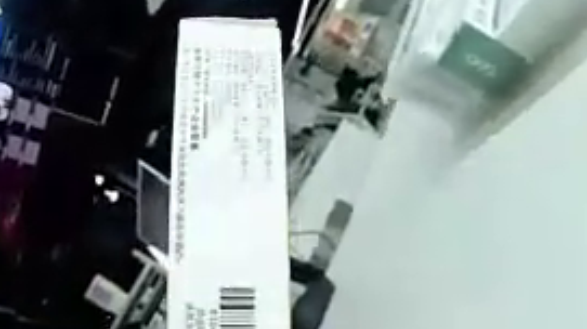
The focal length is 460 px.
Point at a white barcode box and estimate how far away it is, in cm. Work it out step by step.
Position in the image: (230, 260)
Opposite edges: (170, 255), (287, 255)
Apparent size = 287 − 170 = 117 px
True size ≈ 2.8 cm
Distance from the camera = focal length × true size ÷ apparent size = 460 × 2.8 ÷ 117 = 11.0 cm
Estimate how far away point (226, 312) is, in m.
0.103
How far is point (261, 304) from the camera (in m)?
0.104
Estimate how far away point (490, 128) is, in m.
0.281
